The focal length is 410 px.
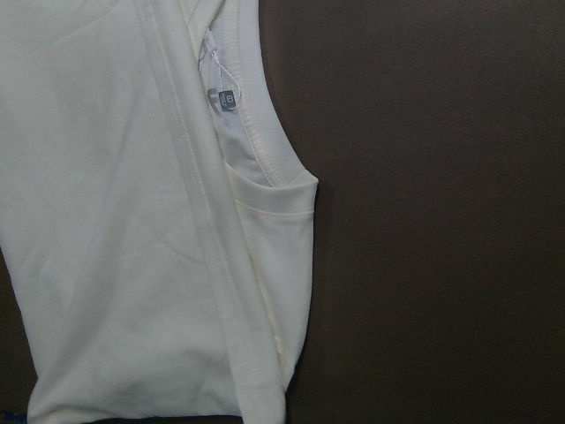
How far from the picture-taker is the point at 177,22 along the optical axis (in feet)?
1.096

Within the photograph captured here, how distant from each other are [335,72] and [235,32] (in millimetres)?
88

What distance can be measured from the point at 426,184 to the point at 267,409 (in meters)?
0.199

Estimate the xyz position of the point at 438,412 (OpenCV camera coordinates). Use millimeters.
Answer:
(102, 132, 268)

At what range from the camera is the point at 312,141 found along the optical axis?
29.5 cm

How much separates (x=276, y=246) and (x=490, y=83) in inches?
7.04

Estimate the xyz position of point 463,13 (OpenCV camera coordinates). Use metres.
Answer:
(0.113, -0.124, 0.256)

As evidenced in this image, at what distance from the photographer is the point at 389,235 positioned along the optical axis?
27.6 centimetres

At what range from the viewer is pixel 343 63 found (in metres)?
0.285

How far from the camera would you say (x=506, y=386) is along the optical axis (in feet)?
0.828

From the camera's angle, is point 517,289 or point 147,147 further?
point 147,147

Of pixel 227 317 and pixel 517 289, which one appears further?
pixel 227 317

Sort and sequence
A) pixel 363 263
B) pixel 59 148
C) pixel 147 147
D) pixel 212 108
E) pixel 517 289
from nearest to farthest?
pixel 517 289, pixel 363 263, pixel 212 108, pixel 147 147, pixel 59 148

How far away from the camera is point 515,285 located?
0.818ft

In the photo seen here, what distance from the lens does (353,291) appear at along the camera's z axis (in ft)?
0.940

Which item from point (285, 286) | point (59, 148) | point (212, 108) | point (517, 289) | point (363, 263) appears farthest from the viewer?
point (59, 148)

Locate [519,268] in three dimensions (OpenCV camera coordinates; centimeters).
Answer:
(14.4, 3.5, 24.8)

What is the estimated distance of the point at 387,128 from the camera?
0.275m

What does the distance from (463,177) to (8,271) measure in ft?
1.450

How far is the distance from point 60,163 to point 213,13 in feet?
0.669

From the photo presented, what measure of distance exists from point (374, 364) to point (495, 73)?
0.204 meters

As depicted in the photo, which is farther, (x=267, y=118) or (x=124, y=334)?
(x=124, y=334)

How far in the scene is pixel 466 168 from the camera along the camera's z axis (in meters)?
0.258
